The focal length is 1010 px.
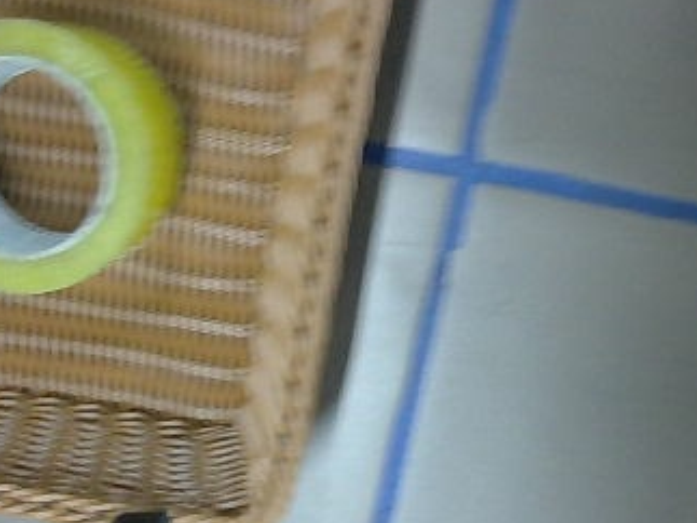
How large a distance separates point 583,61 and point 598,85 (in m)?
0.012

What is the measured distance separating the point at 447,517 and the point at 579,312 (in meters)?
0.122

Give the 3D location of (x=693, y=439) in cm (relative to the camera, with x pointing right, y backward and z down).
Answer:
(16.3, -46.9, 8.4)

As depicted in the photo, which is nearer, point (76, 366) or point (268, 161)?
point (268, 161)

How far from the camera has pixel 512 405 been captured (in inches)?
18.74

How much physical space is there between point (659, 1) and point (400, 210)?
0.144 m

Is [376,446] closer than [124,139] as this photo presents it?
No

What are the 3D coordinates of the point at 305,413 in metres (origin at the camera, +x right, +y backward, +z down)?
(-0.018, -0.420, 0.063)

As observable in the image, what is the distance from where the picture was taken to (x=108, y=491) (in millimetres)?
447

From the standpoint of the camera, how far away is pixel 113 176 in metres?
0.413

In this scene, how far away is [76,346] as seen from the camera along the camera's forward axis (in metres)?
0.482

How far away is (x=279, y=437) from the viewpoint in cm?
42.5

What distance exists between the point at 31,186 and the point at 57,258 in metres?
0.064

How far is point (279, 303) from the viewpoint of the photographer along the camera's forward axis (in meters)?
0.433

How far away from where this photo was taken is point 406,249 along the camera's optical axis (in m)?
0.465

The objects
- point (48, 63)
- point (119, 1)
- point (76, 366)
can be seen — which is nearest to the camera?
point (48, 63)

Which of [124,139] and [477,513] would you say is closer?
[124,139]

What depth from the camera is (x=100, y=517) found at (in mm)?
437

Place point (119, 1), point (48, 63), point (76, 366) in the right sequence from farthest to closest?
point (76, 366) → point (119, 1) → point (48, 63)

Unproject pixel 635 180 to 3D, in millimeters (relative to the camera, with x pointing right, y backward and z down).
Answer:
(128, -446, -36)

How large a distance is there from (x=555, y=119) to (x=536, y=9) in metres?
0.048

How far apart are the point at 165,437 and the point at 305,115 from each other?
0.166 metres

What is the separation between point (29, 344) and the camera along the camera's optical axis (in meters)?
0.485
